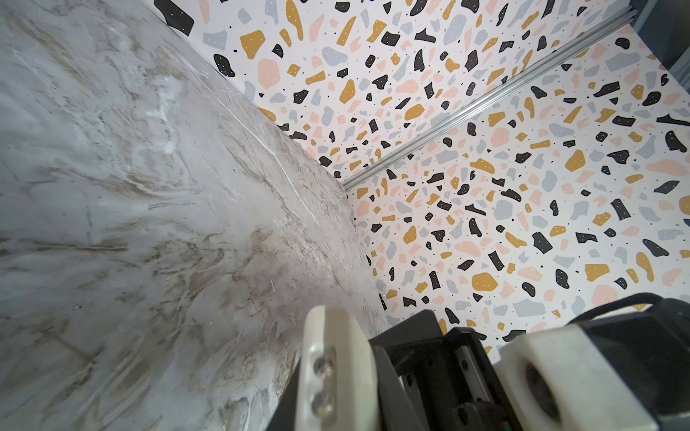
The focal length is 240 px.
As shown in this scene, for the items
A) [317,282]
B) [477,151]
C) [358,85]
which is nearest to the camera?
[317,282]

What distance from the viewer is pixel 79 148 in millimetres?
210

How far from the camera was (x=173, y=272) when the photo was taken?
0.779 ft

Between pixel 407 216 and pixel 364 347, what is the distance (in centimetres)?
82.4

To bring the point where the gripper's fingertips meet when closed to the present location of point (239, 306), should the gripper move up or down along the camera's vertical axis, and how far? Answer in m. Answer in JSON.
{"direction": "down", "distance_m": 0.039}

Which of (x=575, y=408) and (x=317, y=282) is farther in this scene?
(x=317, y=282)

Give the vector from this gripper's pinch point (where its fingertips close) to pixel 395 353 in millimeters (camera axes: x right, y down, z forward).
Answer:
(37, 27, 65)

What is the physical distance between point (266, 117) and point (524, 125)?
2.556 feet

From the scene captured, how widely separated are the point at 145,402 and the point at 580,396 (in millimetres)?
257

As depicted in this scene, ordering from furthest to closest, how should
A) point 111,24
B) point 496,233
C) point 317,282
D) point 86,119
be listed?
point 496,233
point 317,282
point 111,24
point 86,119

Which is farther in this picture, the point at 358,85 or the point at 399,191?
the point at 399,191

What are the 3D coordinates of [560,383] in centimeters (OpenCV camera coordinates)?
(7.6, 5.0, 8.3)

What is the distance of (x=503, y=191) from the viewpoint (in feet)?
2.468

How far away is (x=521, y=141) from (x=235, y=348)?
0.918m

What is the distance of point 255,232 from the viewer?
37.0cm

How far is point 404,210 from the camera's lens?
2.844 ft

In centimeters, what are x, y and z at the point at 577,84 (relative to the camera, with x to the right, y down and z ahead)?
(70.1, -39.3, 71.7)

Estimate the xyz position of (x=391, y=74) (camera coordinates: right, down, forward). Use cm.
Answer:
(13.2, -37.2, 63.3)

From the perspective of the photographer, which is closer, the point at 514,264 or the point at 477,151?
the point at 514,264

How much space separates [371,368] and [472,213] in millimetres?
822

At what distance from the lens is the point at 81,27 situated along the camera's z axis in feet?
0.848

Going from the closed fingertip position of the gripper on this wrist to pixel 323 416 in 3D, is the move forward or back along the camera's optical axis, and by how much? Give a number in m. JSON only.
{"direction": "back", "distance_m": 0.038}

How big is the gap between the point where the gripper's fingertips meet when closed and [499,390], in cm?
10.8

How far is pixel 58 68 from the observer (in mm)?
222

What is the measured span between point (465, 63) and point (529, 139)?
305mm

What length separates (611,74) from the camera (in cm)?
68.8

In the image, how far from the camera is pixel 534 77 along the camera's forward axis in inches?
29.86
